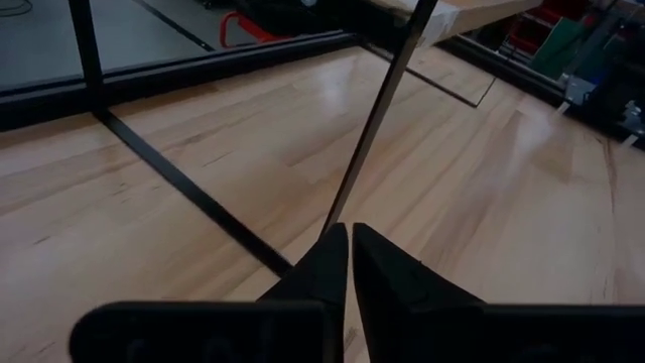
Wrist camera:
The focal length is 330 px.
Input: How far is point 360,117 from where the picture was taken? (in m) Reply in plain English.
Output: Maybe 0.352 m.
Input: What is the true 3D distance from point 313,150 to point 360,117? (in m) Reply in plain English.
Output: ~0.093 m
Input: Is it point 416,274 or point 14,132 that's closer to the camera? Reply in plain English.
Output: That would be point 416,274.
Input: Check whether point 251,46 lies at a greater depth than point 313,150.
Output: yes
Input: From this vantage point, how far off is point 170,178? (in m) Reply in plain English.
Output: It's roughly 0.218 m from the lens.
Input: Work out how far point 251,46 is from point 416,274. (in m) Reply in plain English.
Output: Best guess: 0.361 m.
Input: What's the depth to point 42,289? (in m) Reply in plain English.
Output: About 0.148 m.
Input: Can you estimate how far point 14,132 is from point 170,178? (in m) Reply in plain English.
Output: Just about 0.104 m.
